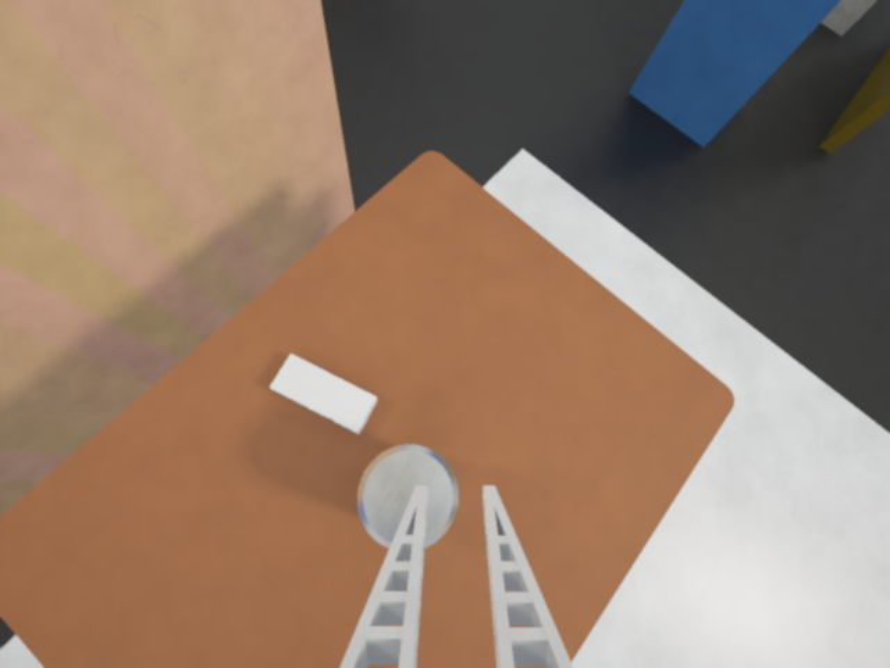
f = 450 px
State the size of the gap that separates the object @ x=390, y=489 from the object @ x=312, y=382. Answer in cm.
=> 3
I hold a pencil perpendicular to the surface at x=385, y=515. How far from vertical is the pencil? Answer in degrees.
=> 0
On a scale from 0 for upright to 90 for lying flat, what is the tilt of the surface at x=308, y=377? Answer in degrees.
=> 90
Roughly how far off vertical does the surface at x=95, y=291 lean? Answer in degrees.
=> 0
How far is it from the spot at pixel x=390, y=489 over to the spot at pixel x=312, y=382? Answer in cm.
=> 15
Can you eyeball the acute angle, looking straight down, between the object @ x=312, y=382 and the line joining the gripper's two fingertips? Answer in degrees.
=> 26
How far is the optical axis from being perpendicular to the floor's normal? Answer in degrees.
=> 72
